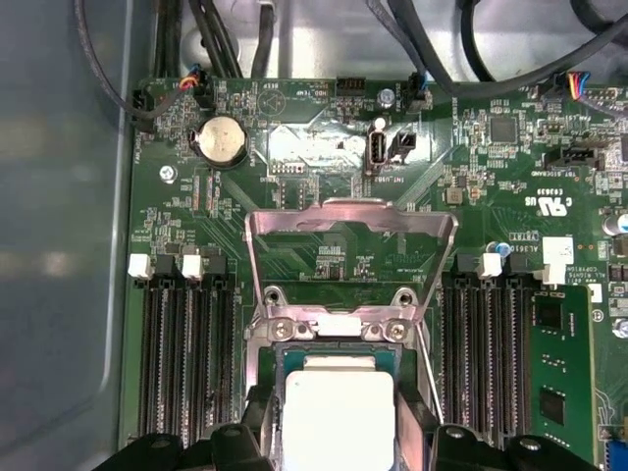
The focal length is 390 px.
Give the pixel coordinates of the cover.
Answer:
(350, 210)

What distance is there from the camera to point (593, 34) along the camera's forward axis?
188 millimetres

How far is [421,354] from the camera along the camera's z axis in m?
0.159

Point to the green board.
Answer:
(471, 196)

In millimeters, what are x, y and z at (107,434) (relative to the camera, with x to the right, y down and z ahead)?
(-82, 78, 154)

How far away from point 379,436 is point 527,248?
9.9 cm

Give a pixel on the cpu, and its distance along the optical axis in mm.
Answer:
(339, 416), 140 mm

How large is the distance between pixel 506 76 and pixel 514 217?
0.236ft

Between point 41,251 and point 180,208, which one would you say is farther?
point 180,208

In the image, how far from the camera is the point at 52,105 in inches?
4.81

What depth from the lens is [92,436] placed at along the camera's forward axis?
0.145 m

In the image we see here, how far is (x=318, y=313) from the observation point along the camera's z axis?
157 mm

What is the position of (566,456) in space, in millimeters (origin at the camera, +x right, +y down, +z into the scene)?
(61, 52, 92)

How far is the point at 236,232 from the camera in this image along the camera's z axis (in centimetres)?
16.6

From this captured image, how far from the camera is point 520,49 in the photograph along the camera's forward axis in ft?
0.615

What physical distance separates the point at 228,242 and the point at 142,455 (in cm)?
8.9

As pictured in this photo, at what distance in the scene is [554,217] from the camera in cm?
16.7

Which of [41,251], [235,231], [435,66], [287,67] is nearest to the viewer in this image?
[41,251]

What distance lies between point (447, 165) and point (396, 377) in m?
0.092

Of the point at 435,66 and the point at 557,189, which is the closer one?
the point at 435,66
